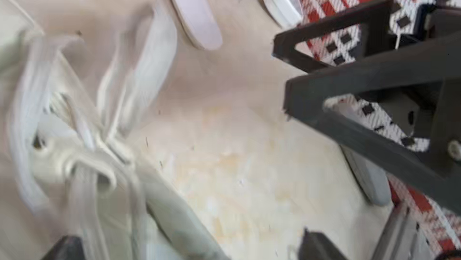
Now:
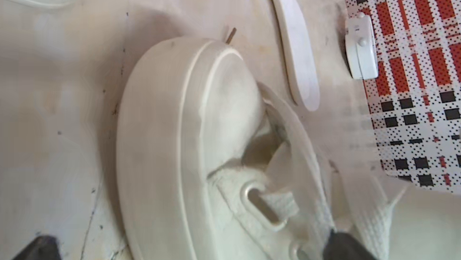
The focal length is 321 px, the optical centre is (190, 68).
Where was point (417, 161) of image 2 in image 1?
hidden
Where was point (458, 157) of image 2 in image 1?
hidden
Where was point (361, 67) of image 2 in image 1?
[283, 15]
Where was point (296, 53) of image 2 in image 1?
[188, 5]
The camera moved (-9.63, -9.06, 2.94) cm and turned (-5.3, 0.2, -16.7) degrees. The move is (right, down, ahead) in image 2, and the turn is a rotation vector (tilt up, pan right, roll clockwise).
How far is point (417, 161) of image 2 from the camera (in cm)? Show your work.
Same point in image 1: hidden, so can't triangulate
Depth ~ 62.7 cm
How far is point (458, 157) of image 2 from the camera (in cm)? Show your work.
Same point in image 1: hidden, so can't triangulate
Depth ~ 58.7 cm
